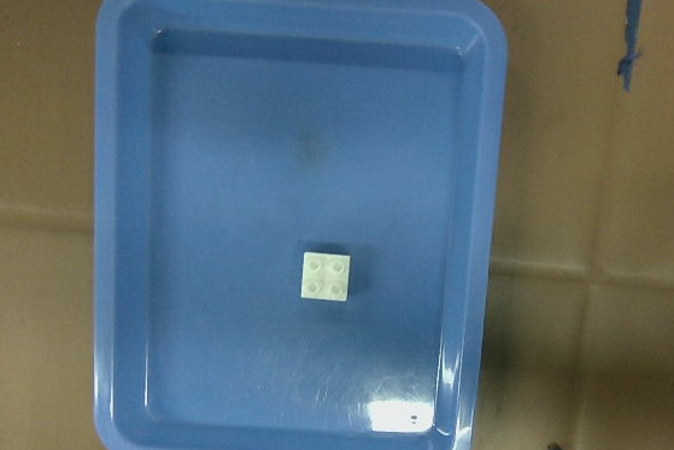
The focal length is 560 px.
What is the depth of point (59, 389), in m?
0.43
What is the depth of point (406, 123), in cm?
40.5
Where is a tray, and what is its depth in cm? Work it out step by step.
Location: (111, 296)
Edge pixels: (94, 235), (491, 240)
Span in pixels = sqrt((491 - 94)^2 + (240 - 235)^2) = 397 px
True span: about 27.1 cm
Depth = focal length * true span / span in pixels = 560 * 27.1 / 397 = 38.2 cm
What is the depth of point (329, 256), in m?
0.41
